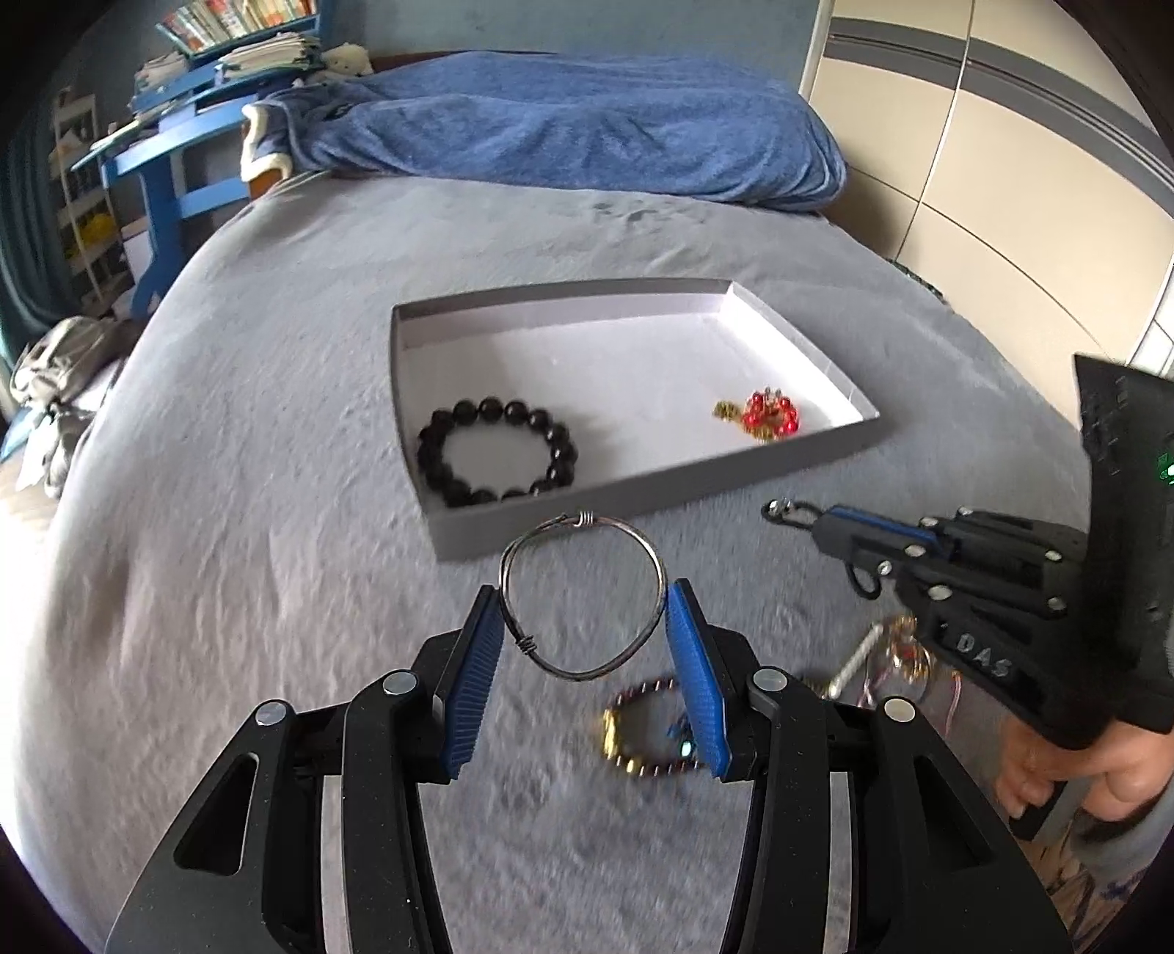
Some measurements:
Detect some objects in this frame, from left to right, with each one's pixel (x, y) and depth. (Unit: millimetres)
black bead bracelet: [437, 474], 213 mm
brown gold bead bracelet: [633, 764], 145 mm
gray cardboard box lid: [654, 355], 322 mm
red bead bracelet: [768, 414], 270 mm

